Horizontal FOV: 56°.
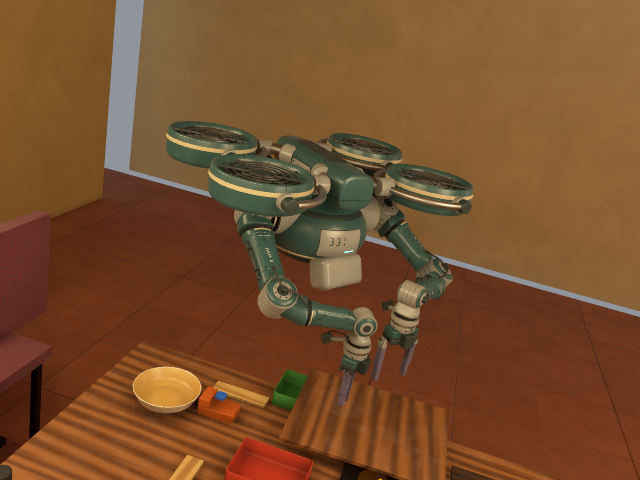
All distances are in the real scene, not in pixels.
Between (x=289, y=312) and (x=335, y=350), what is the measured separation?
246.8cm

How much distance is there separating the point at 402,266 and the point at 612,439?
7.508 ft

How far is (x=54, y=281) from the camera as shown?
3911mm

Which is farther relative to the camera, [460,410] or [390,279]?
[390,279]

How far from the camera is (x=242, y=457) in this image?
1.490 m

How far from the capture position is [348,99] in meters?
5.574

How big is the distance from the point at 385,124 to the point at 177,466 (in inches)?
178.27

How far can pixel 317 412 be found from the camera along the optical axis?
5.336 feet

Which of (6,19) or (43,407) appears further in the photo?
(6,19)

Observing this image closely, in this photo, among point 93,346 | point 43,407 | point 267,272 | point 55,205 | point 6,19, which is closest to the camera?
point 267,272

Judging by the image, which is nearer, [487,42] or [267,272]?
[267,272]

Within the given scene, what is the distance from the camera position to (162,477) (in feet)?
4.541

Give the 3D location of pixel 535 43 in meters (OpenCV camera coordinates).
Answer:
(1.798, -1.639, 5.041)

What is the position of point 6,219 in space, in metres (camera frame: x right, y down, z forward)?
(-2.244, -0.147, 4.324)

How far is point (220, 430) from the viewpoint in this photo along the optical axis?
1.569m

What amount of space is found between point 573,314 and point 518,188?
3.916 feet

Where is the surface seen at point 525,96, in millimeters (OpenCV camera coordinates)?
(1763, -1231, 5183)

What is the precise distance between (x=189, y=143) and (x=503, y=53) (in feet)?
14.076

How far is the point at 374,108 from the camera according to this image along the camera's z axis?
5.538 metres

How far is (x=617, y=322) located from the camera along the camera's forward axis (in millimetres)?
5139

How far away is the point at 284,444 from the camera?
61.74 inches

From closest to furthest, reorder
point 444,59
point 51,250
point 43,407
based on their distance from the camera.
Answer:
point 43,407 < point 51,250 < point 444,59

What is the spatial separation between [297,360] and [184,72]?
349.1 centimetres
